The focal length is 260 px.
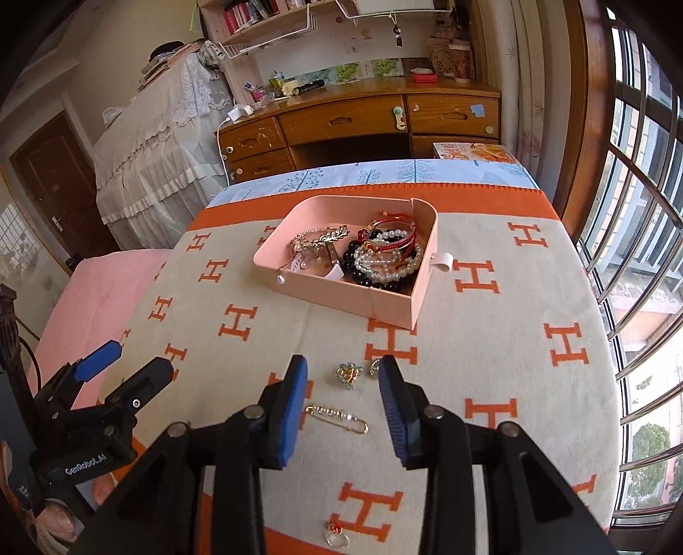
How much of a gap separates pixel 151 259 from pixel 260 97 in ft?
3.338

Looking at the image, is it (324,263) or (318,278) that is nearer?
(318,278)

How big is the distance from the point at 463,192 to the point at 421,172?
95 mm

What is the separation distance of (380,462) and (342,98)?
3.269ft

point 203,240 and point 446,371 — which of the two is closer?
point 446,371

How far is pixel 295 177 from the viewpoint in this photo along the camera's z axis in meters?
0.479

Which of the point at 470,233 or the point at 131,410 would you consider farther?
the point at 470,233

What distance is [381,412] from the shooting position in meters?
0.189

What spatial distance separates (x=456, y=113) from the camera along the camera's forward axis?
666 mm

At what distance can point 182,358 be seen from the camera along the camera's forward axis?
266mm

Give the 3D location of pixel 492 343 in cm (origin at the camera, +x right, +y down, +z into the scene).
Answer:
(13.1, 4.2, 19.8)

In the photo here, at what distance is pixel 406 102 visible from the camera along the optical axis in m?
0.692

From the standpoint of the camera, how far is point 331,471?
167 mm

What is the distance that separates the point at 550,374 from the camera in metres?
0.164

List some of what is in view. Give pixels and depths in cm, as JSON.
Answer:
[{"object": "gold pin", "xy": [337, 419], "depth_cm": 19.3}, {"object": "orange-lettered blanket", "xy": [490, 349], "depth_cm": 19.5}, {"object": "pink tray", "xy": [401, 311], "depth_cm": 20.7}]

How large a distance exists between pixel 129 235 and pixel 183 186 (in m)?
0.973

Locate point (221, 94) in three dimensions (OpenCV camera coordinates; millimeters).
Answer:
(-616, -1019, 933)

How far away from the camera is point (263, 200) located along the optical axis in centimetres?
44.5
